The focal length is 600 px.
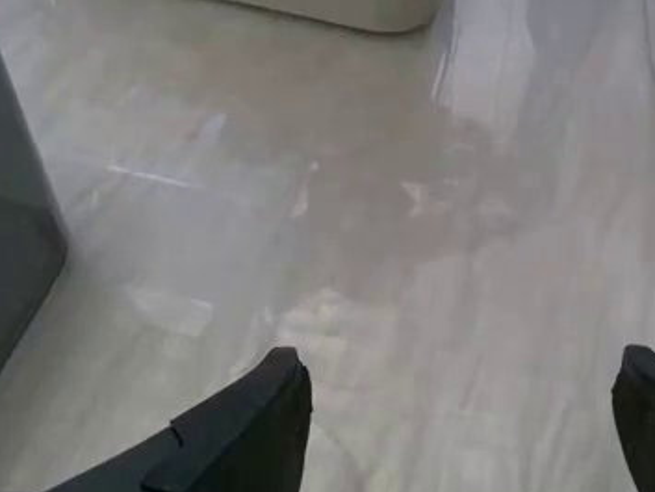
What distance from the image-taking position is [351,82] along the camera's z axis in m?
0.256

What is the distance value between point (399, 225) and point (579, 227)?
2.65 inches

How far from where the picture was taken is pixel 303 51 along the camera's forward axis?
0.267 m

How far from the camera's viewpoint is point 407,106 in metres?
0.250

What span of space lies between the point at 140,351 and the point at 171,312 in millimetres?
15

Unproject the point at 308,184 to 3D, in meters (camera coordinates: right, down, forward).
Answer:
(-0.006, -0.022, 0.223)

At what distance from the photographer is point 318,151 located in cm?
23.4

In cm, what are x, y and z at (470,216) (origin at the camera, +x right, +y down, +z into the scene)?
(5.2, -1.1, 21.4)

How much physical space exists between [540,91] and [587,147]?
3.5 centimetres

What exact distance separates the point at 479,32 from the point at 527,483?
20.5cm

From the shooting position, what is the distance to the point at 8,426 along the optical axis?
16.7 centimetres

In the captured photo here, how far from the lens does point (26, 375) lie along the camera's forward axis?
176 millimetres

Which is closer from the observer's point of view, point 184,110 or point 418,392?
point 418,392

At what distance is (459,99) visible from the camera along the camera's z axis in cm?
24.9

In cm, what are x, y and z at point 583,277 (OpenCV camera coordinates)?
(8.8, 1.1, 19.7)

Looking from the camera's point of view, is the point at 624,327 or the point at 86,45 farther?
the point at 86,45

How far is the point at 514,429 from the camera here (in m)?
0.166

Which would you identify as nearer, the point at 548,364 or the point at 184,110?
the point at 548,364

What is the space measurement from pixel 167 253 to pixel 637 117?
19.5 cm

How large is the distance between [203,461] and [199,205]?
0.157 meters

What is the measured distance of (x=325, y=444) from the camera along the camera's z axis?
0.165 m
